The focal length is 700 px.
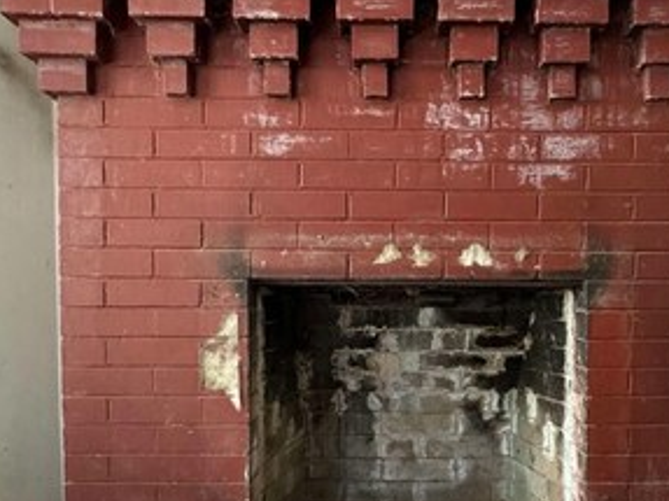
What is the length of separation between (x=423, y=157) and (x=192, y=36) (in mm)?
727

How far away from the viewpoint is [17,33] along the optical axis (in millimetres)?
2421

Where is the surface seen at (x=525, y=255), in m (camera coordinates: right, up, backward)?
(0.57, -0.02, -2.07)

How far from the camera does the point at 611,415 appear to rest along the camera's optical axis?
204 centimetres

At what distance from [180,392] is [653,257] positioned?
4.87 ft

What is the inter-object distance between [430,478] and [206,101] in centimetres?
167

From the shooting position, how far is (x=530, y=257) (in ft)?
6.78

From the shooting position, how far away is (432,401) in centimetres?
276

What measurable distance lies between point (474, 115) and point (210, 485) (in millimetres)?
1356

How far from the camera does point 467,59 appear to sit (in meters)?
2.06

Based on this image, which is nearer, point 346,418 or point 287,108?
point 287,108

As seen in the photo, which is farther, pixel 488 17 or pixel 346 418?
pixel 346 418

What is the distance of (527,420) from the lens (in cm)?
259

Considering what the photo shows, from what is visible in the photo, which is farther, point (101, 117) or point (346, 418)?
point (346, 418)

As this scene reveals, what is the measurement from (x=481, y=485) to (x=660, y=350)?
1.05 m

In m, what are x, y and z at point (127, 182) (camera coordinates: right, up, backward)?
(-0.60, 0.19, -2.17)

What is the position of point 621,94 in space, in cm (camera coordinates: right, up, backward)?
(86, 46, -210)

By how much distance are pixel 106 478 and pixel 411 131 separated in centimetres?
137

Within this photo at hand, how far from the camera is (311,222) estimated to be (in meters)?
2.12

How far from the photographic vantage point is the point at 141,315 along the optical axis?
215 cm

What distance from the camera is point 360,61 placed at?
6.88 ft
